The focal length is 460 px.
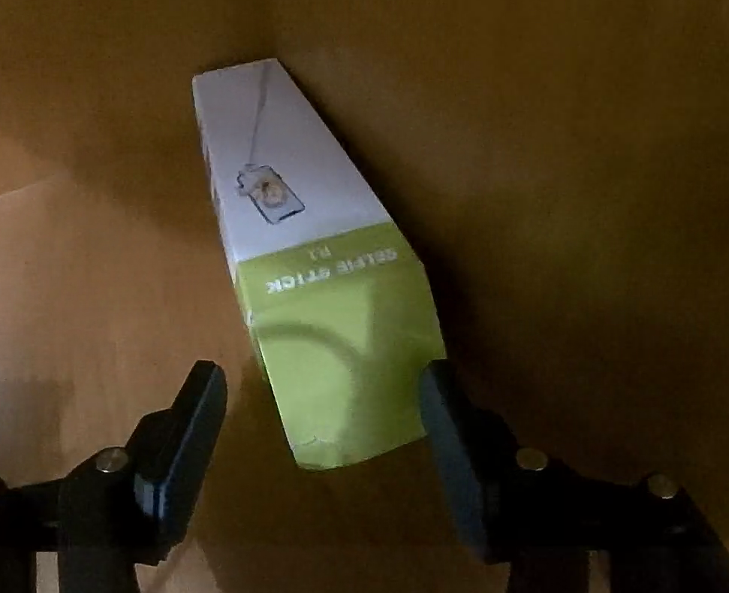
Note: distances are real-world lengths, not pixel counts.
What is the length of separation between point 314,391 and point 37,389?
0.378 feet

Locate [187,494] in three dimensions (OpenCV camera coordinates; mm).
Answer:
(-35, 41, 83)

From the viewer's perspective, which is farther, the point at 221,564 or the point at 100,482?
the point at 221,564

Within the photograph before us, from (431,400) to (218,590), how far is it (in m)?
0.08

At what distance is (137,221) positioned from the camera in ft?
0.68

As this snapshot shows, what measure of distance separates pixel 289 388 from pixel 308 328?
1.8 cm

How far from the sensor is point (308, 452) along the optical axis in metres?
0.12

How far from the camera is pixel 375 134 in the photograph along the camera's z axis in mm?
175

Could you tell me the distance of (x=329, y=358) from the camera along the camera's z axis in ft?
0.41

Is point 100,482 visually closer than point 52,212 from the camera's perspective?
Yes

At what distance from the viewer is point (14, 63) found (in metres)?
0.19

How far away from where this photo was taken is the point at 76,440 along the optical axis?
0.443ft

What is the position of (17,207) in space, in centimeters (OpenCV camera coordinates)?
(-20.5, -4.9, 21.4)

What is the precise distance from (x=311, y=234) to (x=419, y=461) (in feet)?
0.26

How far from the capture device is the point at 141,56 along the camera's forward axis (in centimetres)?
22.9

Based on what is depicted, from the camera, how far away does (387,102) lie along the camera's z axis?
6.22 inches

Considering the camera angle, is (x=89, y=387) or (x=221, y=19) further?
(x=221, y=19)
